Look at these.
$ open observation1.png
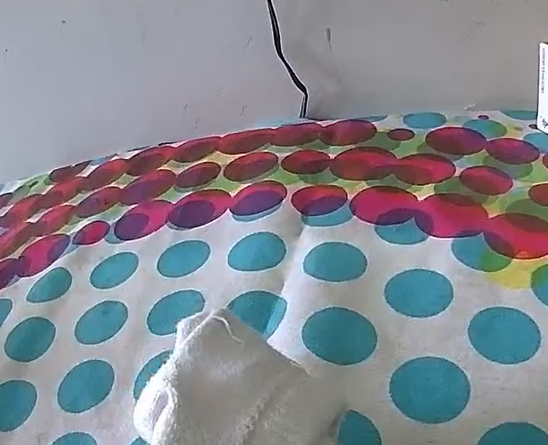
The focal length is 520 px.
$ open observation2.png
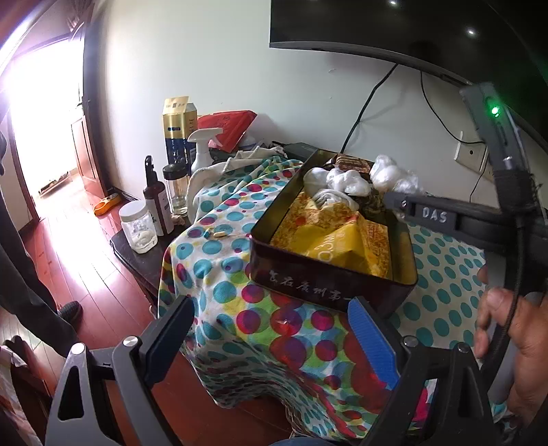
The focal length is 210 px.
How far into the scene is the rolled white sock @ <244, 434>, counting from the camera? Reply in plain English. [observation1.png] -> It's about 0.091 metres away.
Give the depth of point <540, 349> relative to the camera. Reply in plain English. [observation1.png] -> Maybe 0.145 metres.
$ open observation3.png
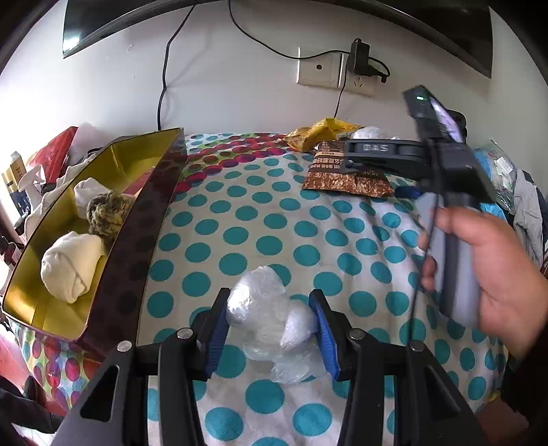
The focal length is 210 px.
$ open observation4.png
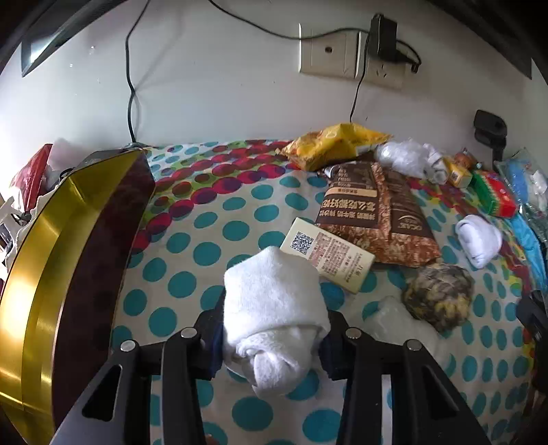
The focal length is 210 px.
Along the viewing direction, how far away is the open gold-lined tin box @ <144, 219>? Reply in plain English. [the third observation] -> I'd say 0.163 metres.
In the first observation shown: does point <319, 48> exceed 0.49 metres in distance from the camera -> nope
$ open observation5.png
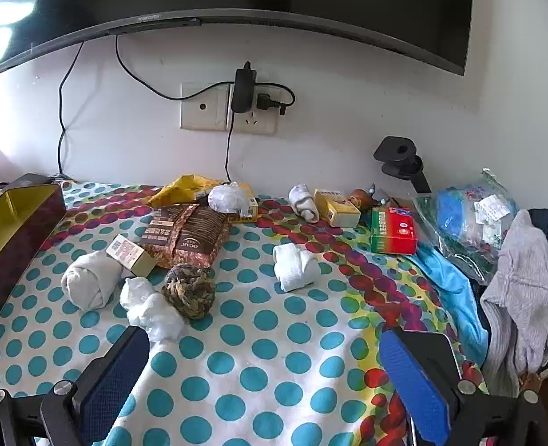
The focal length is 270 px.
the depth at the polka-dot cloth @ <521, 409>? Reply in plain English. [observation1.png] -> Looks like 0.130 metres.
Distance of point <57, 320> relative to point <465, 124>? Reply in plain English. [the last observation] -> Best guess: 0.741 metres.
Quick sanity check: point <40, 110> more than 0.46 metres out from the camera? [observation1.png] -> nope
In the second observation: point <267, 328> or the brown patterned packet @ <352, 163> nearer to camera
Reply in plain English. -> Point <267, 328> is the nearer one.
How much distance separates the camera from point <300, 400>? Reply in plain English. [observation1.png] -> Roughly 0.098 metres.
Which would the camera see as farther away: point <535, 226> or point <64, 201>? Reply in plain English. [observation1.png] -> Point <64, 201>.
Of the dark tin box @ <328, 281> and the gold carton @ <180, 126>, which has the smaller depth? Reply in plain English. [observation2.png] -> That's the dark tin box.
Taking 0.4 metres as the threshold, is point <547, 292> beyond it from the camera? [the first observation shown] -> nope
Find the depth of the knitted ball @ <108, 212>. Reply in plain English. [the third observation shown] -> The depth is 0.153 metres.
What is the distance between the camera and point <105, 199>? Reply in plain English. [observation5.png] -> It's about 0.443 metres away.
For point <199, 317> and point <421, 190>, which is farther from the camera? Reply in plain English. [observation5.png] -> Point <421, 190>.
